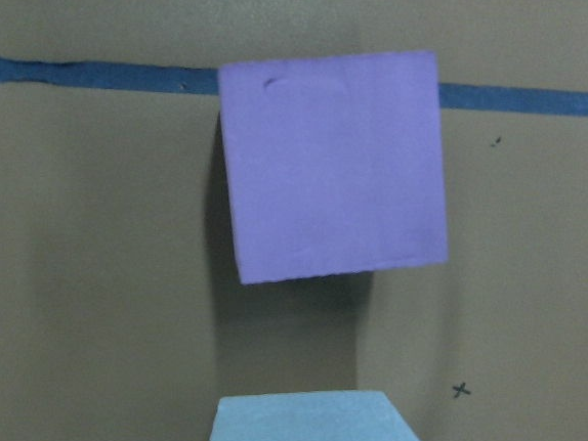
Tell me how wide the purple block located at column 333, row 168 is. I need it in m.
0.060 m
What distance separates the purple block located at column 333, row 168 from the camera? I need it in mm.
128 mm
